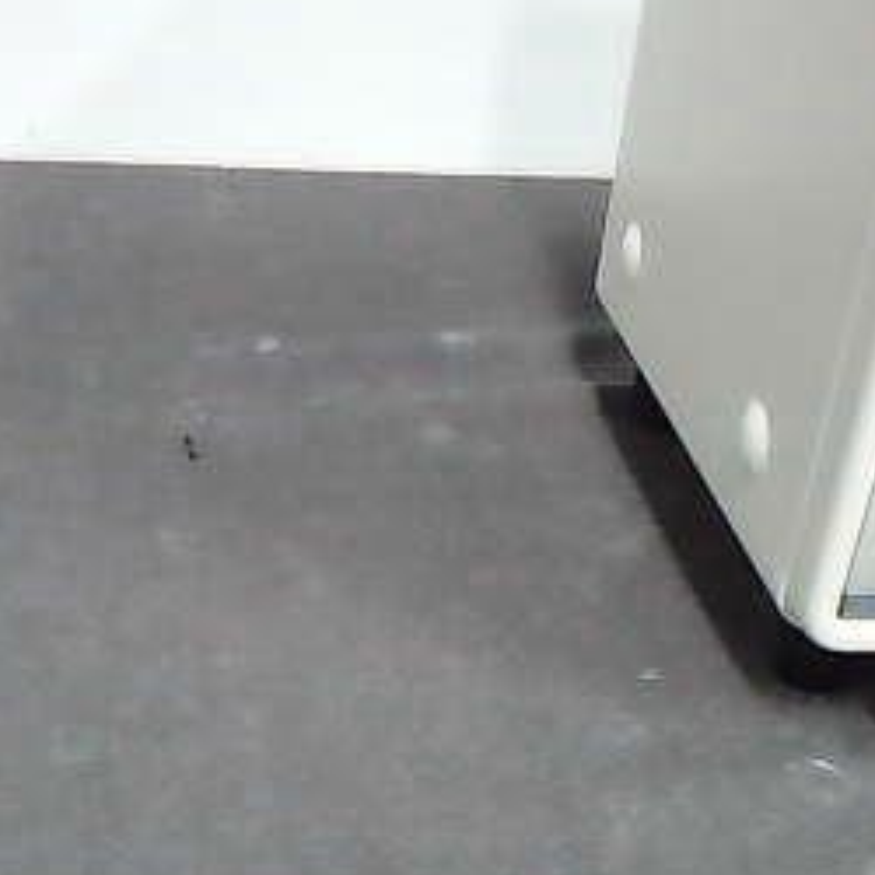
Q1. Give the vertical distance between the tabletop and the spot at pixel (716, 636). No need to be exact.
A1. 0.00 meters

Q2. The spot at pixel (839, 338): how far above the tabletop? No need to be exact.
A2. 0.09 meters

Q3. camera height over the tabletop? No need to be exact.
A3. 0.21 meters

